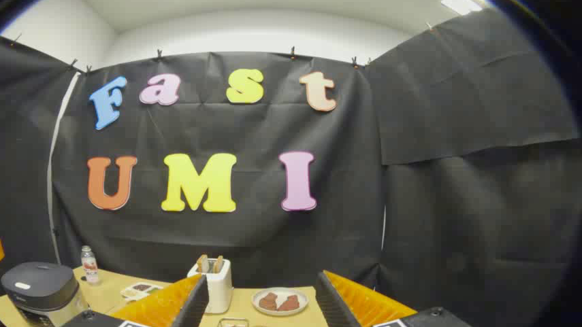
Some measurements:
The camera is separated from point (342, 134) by 113.3 centimeters.
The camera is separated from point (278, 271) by 88.9 centimeters.
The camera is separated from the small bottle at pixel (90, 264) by 48.3 centimeters.
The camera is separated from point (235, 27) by 139.5 centimeters.
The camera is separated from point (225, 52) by 119.7 centimeters.
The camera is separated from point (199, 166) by 97.8 centimeters.
